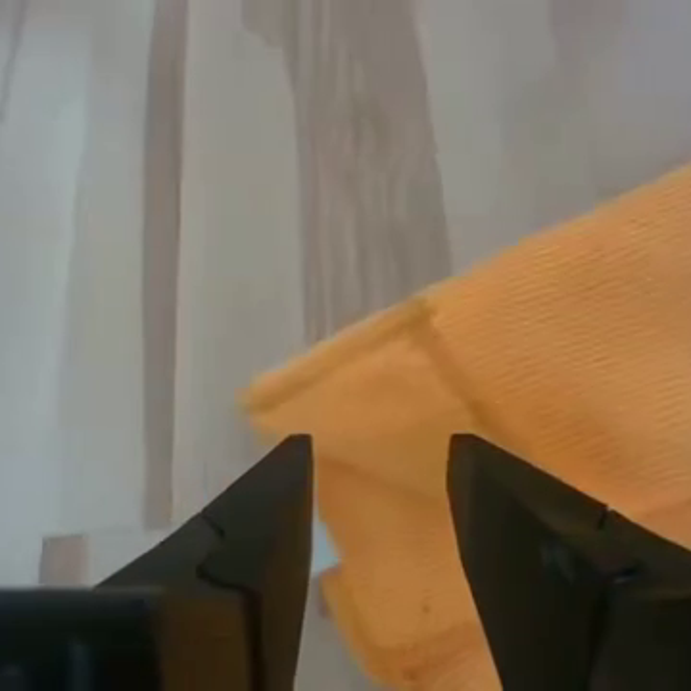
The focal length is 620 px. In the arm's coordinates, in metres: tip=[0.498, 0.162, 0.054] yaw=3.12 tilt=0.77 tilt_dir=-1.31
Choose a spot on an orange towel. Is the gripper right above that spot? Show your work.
Orange towel: at (684, 348)
Spot straight below the gripper: (418, 496)
Offset right in the picture ~ 0.066 m
Offset up in the picture ~ 0.031 m
Picture right, in the arm's axes = (cos(yaw), sin(yaw)) = (cos(3.12), sin(3.12)) = (-1.000, 0.022)
Picture up, in the arm's axes = (-sin(yaw), cos(yaw)) = (-0.022, -1.000)
Move = offset right * picture right + offset up * picture up = 0.066 * (-1.000, 0.022) + 0.031 * (-0.022, -1.000) = (-0.067, -0.030) m
Target = tip + move = (0.498, 0.162) + (-0.067, -0.030) = (0.431, 0.132) m
Distance to move = sqrt((-0.067)**2 + (-0.030)**2) = 0.073 m
Lined up (within 0.02 m)? 0.073 >= 0.02, so no
